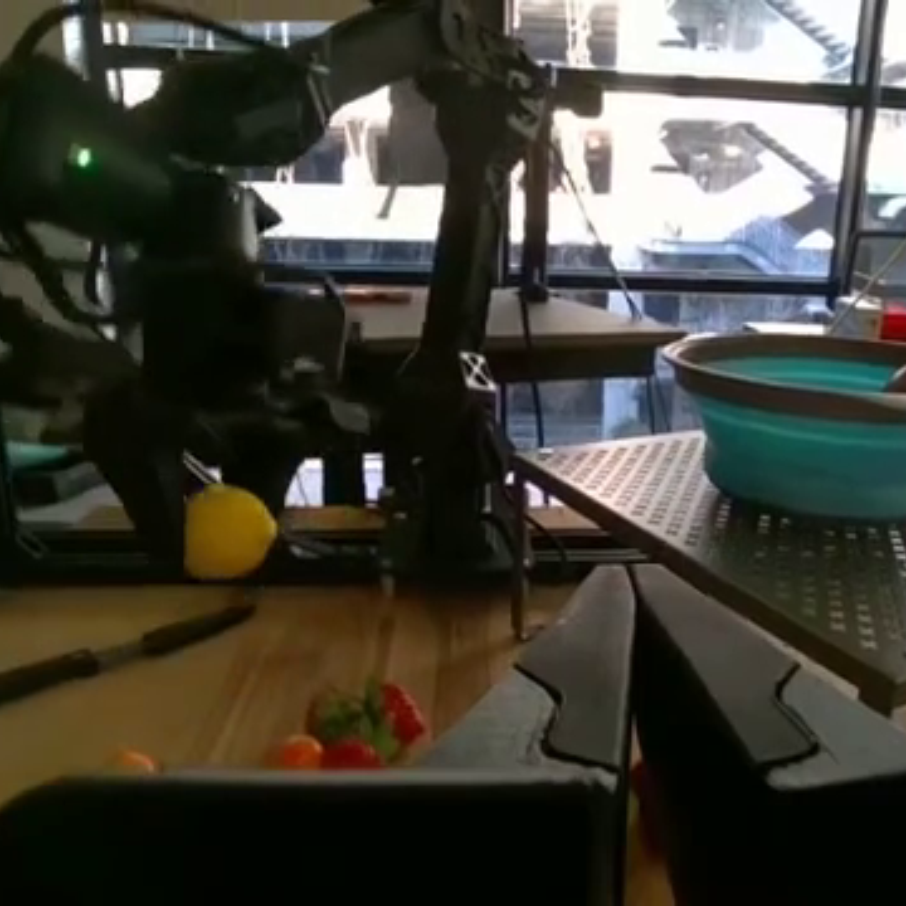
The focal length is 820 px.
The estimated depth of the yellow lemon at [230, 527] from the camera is 38cm.
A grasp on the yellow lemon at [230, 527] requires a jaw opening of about 4cm.
